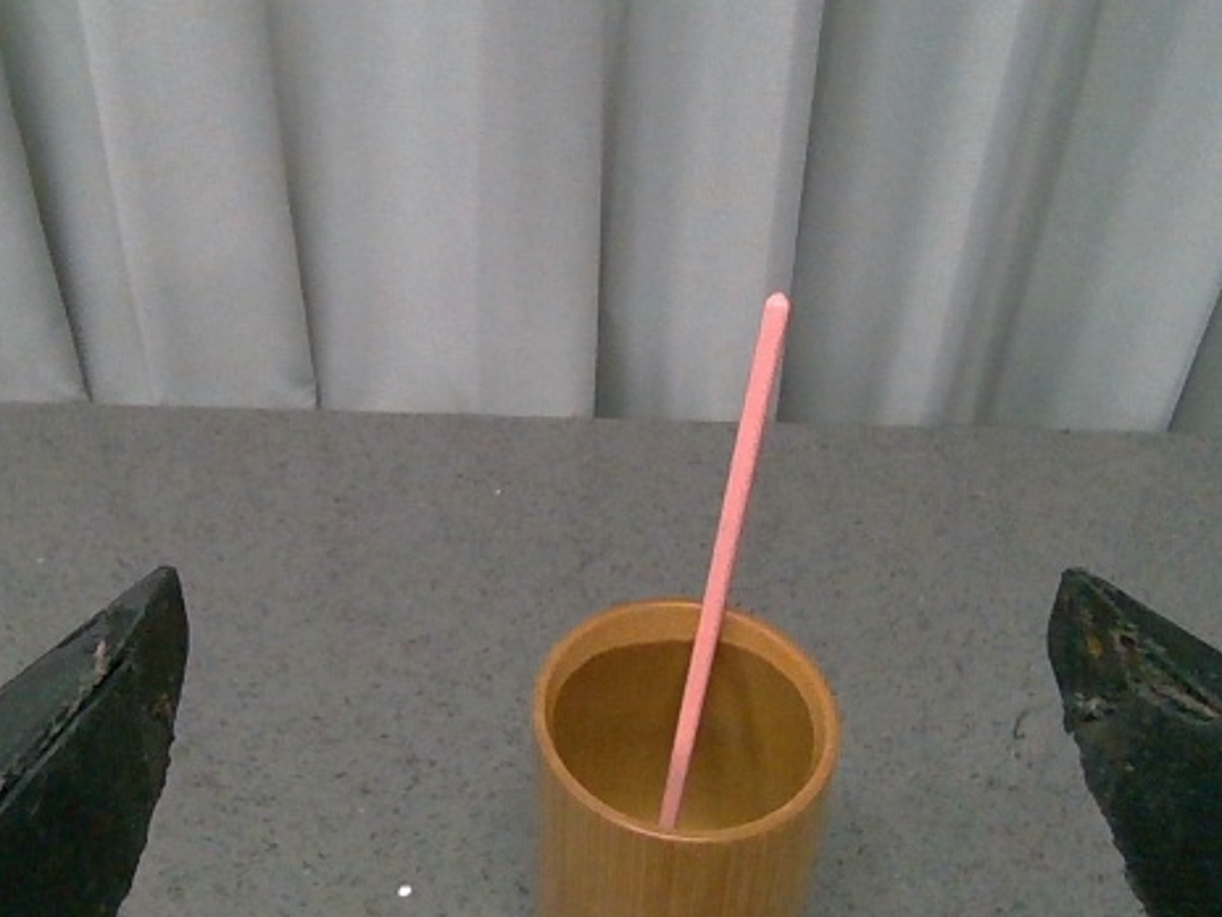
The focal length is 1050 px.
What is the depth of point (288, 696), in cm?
45.1
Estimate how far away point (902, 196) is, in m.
0.595
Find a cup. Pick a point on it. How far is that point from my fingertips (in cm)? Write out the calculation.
Where the fingertips would meet: at (594, 596), depth ≈ 10.0 cm
Cup: at (701, 899), depth ≈ 26.4 cm
Ahead = object depth − fingertip depth = 26.4 − 10.0 = 16.4 cm
Right of the fingertips ≈ 4.0 cm
Down from the fingertips ≈ 11.4 cm
Total distance = √(ahead² + right² + down²) = √(16.4² + 4.0² + 11.4²) = 20.4 cm
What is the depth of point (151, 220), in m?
0.575
